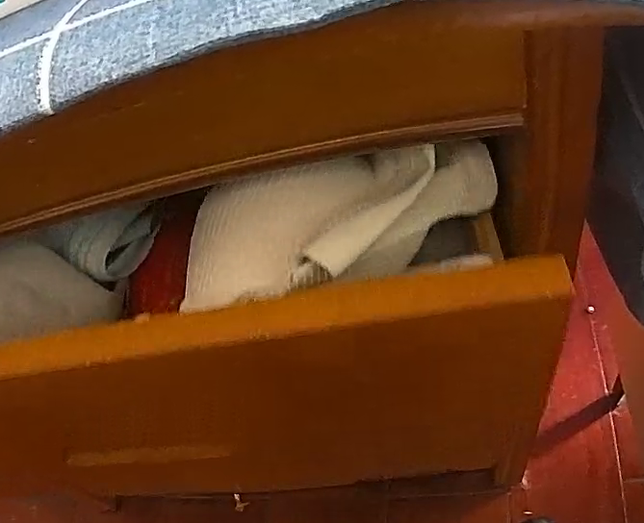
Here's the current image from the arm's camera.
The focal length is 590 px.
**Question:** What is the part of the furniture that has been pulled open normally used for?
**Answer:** It is normally used for storing things out of sight.

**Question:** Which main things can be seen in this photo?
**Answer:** A wooden piece of furniture with an open drawer, cream, grey and red fabric items inside it, a blue cloth with white lines on top, and a red floor.

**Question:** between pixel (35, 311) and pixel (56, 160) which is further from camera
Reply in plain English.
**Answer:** For pixel (35, 311) versus pixel (56, 160), the deeper object is pixel (35, 311).

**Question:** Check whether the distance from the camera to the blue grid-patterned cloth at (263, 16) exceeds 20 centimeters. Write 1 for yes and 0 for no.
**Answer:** 0

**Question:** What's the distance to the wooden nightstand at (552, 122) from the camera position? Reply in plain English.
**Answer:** In camera coordinates, the wooden nightstand at (552, 122) has a depth of 19.5 centimeters.

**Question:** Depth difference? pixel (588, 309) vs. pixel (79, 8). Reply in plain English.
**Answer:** Depth-wise, pixel (588, 309) exceeds pixel (79, 8) by 44.8 centimeters.

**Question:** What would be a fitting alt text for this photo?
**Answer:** A partly open wooden drawer with pale and red fabric items inside, above a reddish floor.

